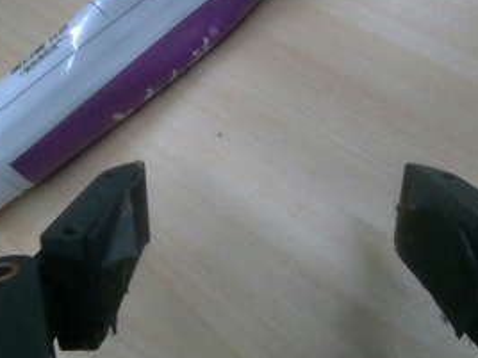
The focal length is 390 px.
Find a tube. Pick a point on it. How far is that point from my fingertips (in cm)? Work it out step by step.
Where the fingertips would meet: at (267, 182), depth ~ 11.2 cm
Tube: at (163, 13), depth ~ 13.5 cm
Forward = object depth - fingertip depth = 13.5 - 11.2 = 2.3 cm
Right of the fingertips ~ -3.4 cm
Down from the fingertips ~ -5.8 cm
Straight-line distance = sqrt(forward**2 + right**2 + down**2) = sqrt(2.3**2 + (-3.4)**2 + (-5.8)**2) = 7.1 cm
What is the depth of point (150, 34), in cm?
13.4
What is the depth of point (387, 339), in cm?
11.3
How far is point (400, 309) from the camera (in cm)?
11.6
